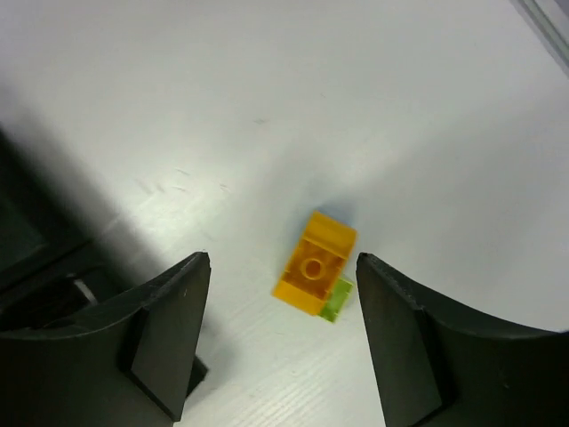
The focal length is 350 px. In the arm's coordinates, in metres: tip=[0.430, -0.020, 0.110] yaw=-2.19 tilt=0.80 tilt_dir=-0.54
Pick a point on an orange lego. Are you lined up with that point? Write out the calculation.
Orange lego: at (321, 255)
Where the gripper would land if it went straight down: (295, 233)
Offset right in the image ≈ 0.017 m
Offset up in the image ≈ -0.009 m
Image right, in the arm's axes = (cos(yaw), sin(yaw)) = (cos(-2.19), sin(-2.19)) = (-0.580, -0.814)
Image up, in the arm's axes = (-sin(yaw), cos(yaw)) = (0.814, -0.580)
Move = offset right · image right + offset up · image up = 0.017 · (-0.580, -0.814) + (-0.009) · (0.814, -0.580) = (-0.017, -0.009) m
Goal = tip + move = (0.430, -0.020) + (-0.017, -0.009) = (0.413, -0.029) m
Length of the move = √((-0.017)² + (-0.009)²) = 0.019 m
Lined up (within 0.02 m)? 0.019 < 0.02, so yes
